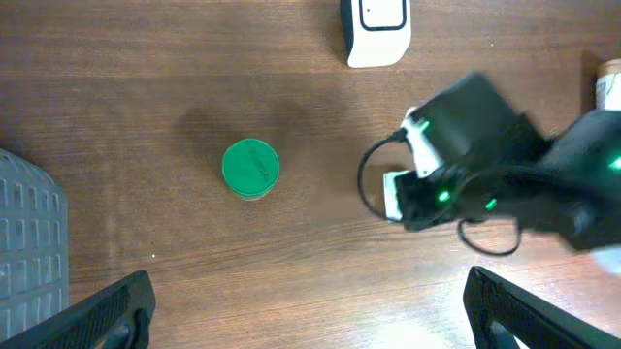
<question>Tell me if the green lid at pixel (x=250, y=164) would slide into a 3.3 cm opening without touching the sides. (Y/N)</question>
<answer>N</answer>
